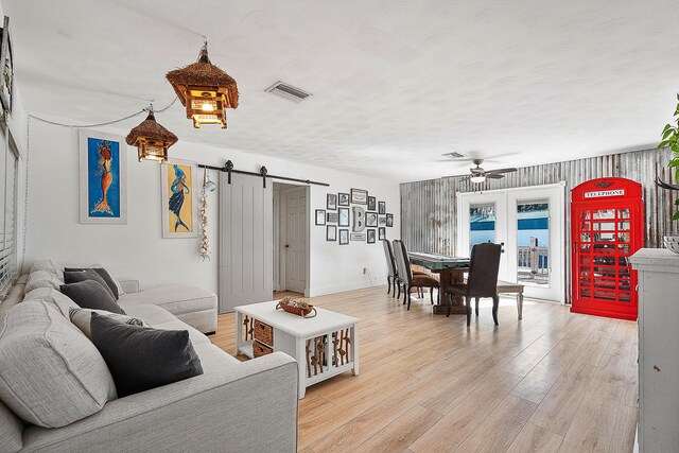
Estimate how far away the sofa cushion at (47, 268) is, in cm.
288.9
